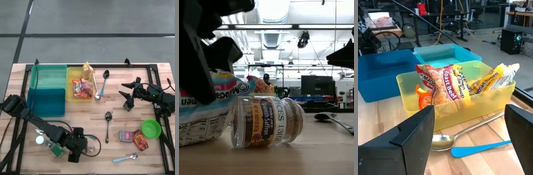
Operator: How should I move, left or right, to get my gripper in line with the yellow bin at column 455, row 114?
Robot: Left.
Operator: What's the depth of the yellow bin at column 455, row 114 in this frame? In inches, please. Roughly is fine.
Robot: 13 in.
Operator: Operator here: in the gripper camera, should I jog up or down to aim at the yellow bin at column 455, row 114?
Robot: Down.
